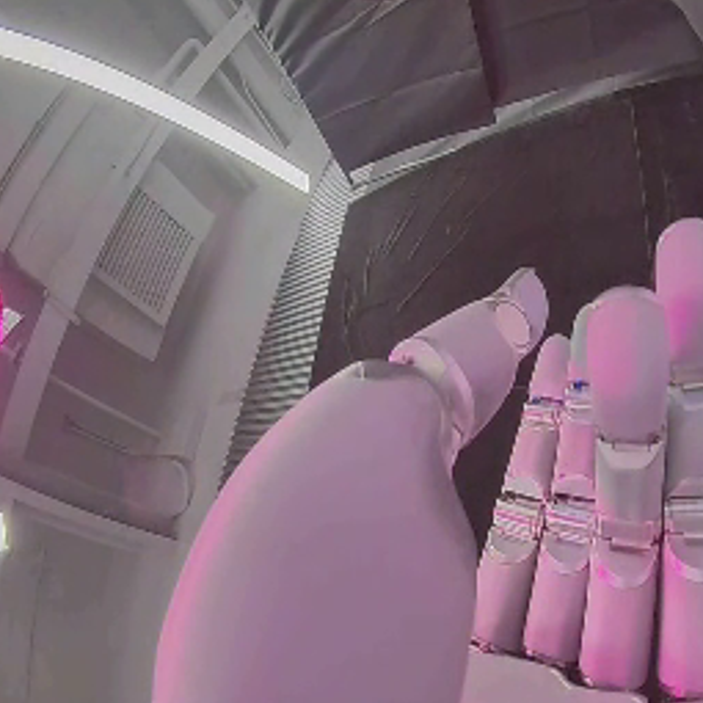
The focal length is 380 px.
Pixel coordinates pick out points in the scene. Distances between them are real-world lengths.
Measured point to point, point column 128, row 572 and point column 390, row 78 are 187cm apart.
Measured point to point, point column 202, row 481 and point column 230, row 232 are 111cm apart.
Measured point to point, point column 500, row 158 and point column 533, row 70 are 24cm apart.
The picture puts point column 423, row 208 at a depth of 120cm.
